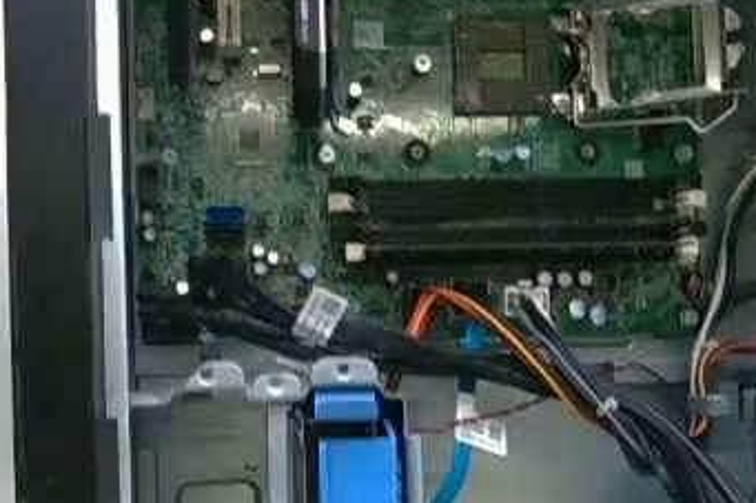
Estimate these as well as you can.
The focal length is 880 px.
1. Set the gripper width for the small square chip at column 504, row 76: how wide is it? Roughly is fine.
approximately 42 millimetres
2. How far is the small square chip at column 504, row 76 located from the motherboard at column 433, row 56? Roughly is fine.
approximately 32 millimetres
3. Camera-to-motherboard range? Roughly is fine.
approximately 378 millimetres
